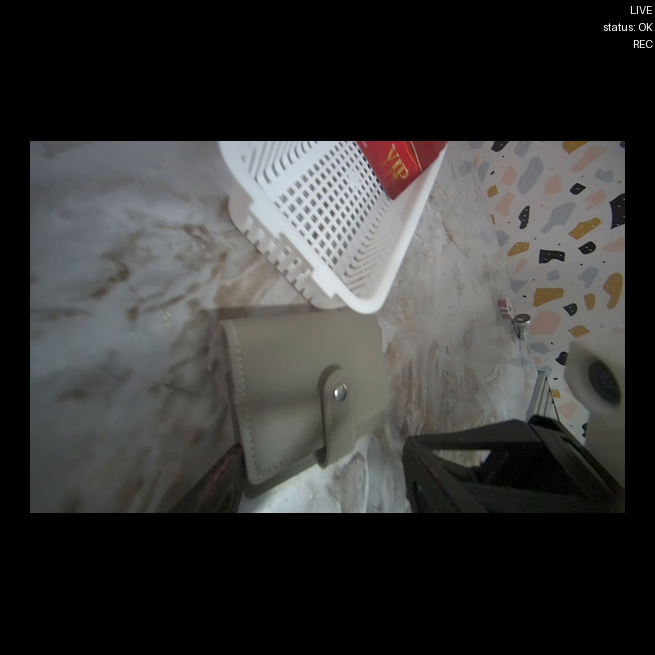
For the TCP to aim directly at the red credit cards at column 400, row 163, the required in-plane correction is 74 mm to the right and 135 mm up.
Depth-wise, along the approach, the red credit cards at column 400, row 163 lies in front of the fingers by 186 mm.
